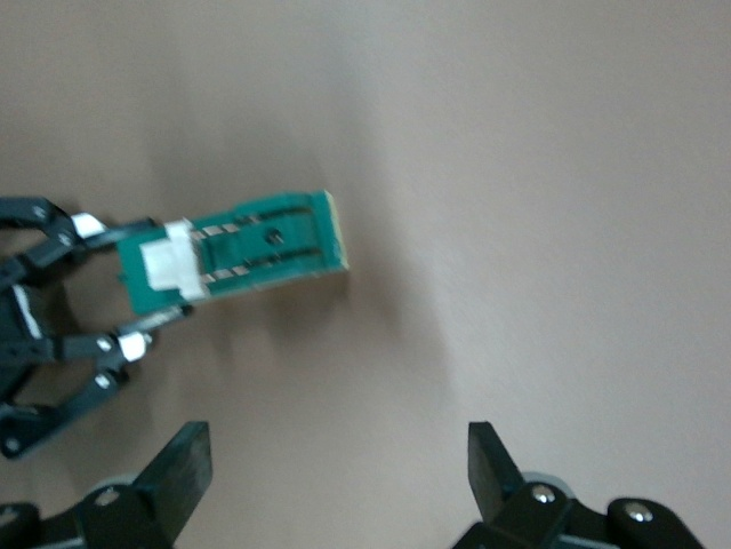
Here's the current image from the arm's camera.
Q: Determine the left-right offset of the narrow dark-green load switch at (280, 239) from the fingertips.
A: Roughly 0.033 m left.
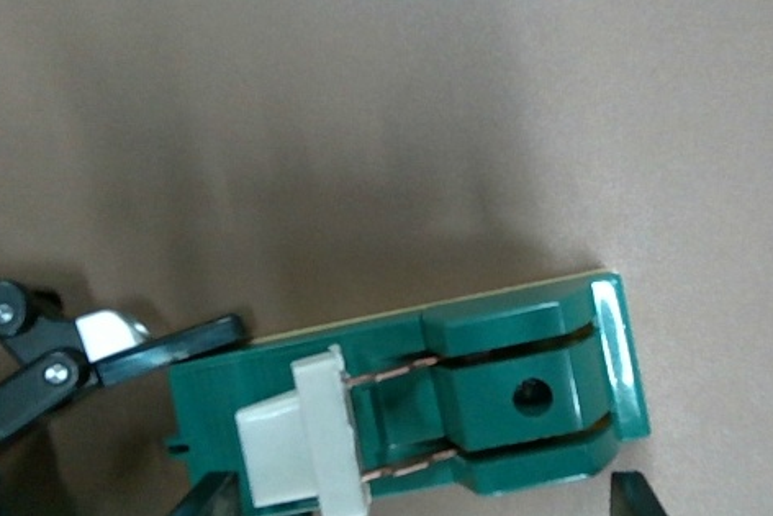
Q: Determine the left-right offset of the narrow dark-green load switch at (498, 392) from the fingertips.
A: Roughly 0.018 m right.
